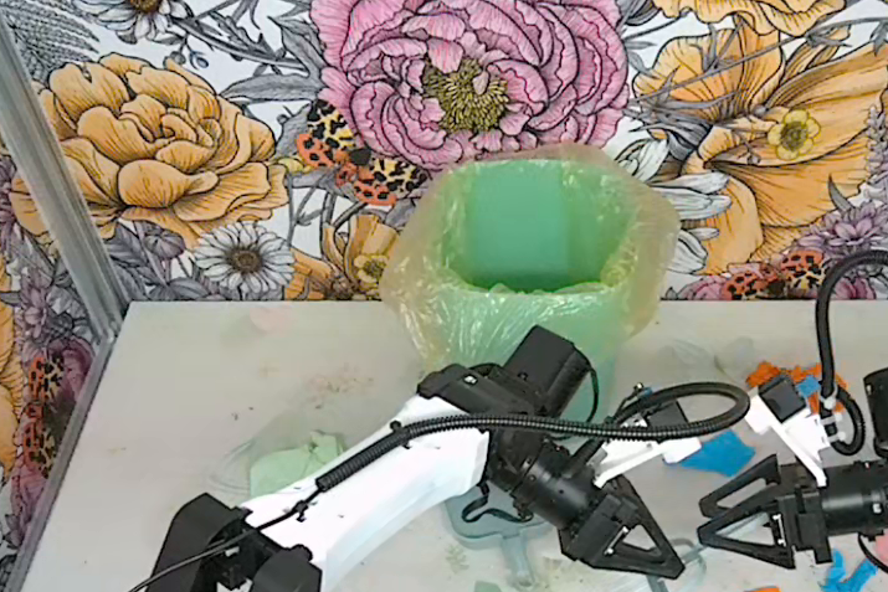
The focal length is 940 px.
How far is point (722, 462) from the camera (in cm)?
107.6
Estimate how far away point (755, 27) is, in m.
0.980
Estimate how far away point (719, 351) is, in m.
1.188
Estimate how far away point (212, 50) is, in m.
0.983
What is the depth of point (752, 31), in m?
0.985
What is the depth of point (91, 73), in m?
1.004
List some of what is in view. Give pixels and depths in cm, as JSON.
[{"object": "green plastic trash bin", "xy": [579, 247], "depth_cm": 109.2}]
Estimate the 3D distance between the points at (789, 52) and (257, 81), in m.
0.569
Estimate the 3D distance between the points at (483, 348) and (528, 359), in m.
0.135
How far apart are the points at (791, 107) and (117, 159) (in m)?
0.770
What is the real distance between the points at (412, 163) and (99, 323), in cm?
48.2
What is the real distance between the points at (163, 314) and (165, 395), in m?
0.151
